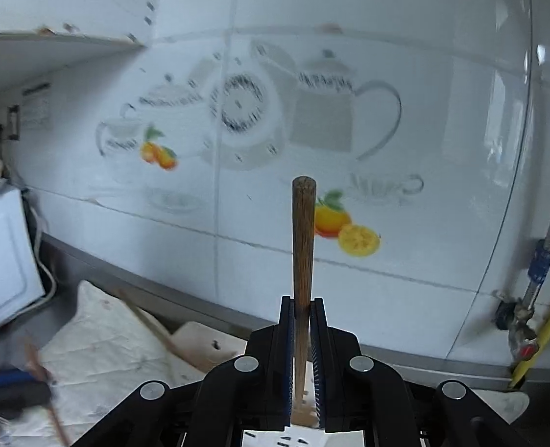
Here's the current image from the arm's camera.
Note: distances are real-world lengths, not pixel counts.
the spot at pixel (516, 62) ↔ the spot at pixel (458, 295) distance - 27.0cm
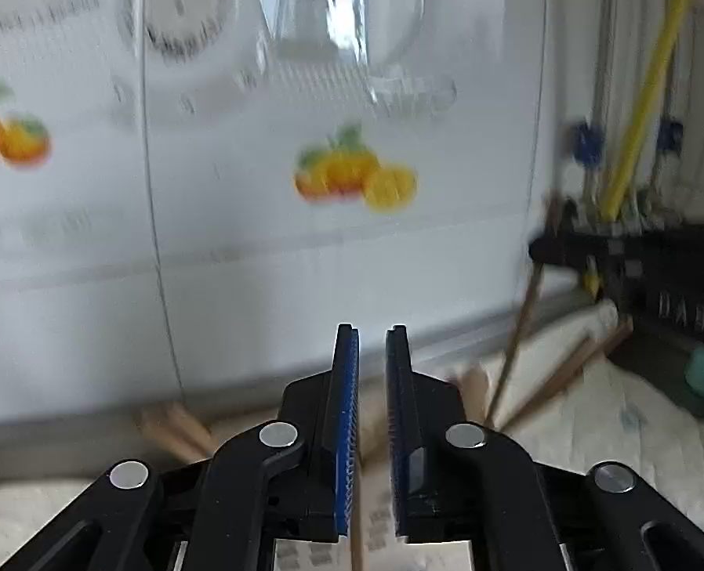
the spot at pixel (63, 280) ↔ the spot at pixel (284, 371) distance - 18.7cm
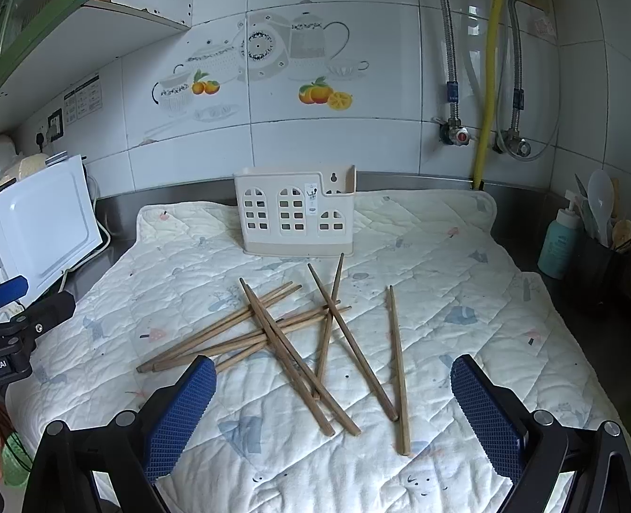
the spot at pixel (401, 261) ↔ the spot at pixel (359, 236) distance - 11.2cm
